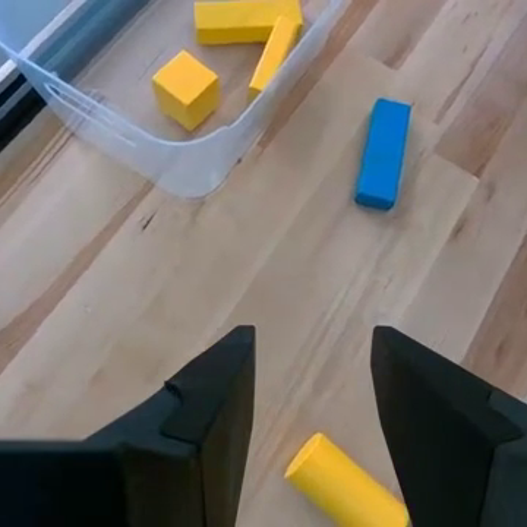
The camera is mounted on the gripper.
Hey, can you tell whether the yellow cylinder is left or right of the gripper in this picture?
right
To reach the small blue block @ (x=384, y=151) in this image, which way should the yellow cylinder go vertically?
up
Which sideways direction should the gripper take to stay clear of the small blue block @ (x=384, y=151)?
left
